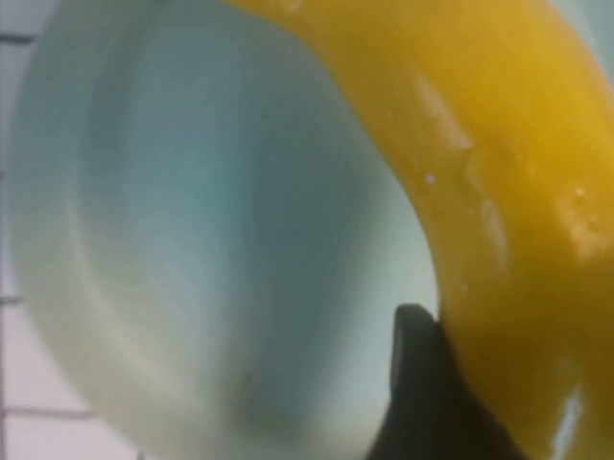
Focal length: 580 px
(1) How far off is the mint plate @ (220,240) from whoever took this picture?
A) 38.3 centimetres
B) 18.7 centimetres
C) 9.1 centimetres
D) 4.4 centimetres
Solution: B)
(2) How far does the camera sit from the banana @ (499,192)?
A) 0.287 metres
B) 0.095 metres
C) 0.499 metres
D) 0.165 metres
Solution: B)
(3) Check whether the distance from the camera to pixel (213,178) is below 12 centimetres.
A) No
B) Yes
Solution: A)
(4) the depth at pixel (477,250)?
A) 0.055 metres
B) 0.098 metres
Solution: B)
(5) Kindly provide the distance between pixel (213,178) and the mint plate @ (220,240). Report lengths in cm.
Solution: 2.0 centimetres
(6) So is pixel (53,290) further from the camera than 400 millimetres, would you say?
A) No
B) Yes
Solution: A)
